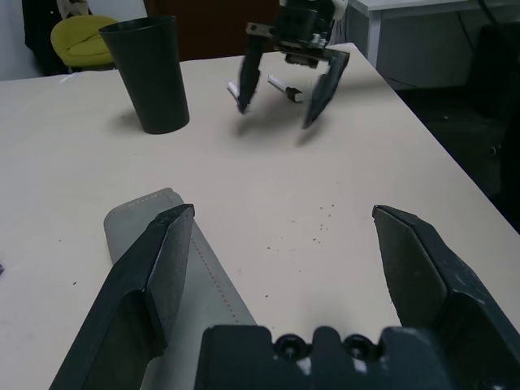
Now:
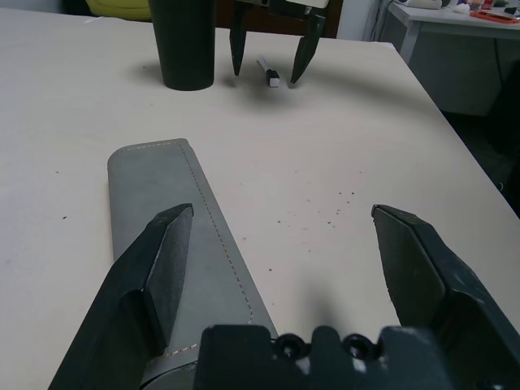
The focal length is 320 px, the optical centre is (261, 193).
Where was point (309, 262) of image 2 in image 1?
[302, 281]
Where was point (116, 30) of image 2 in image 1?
[90, 84]
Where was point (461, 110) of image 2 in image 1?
[439, 83]
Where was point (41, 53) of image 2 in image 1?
[24, 122]
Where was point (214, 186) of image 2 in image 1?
[205, 224]
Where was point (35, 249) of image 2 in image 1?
[51, 319]
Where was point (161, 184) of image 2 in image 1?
hidden
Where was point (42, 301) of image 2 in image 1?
hidden
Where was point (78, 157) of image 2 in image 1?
[75, 221]
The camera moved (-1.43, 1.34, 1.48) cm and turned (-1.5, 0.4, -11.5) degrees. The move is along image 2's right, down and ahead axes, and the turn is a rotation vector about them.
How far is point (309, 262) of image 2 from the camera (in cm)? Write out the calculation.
In image 1: (302, 281)
Lens distortion: small
With the camera's turn undone = (302, 281) rotated by (1.5, -0.4, 11.5) degrees = (282, 278)
Parallax in x = 282 - 309 = -27 px
Pixels from centre = 282 - 261 = 21 px
Depth = (focal length * move right - pixels from centre * move ahead) / parallax = (320 * (-1.43) - 21 * 1.48) / (-27) = (-457.6 - 31.08) / (-27) = -488.68 / (-27) = 18.1 cm
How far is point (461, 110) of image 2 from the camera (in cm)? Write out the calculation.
In image 1: (439, 83)
Lens distortion: small
With the camera's turn undone = (439, 83) rotated by (1.5, -0.4, 11.5) degrees = (457, 112)
Parallax in x = 457 - 461 = -4 px, too small to triangulate
Depth by eye: about 198.2 cm
